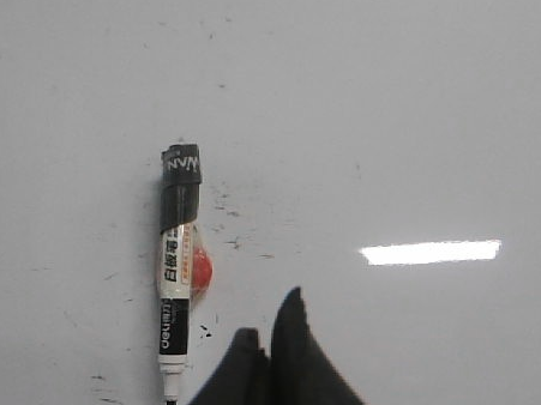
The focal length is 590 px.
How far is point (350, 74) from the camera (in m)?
0.34
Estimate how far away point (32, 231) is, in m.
0.33
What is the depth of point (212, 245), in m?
0.33
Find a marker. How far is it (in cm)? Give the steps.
Location: (182, 177)
Edges: (159, 279), (191, 280)
Size in the image = √((191 - 159)² + (280 - 279)²) = 32 px
True size ≈ 1.6 cm
Distance = focal length × true size / size in the image = 590 × 1.6 / 32 = 29.5 cm
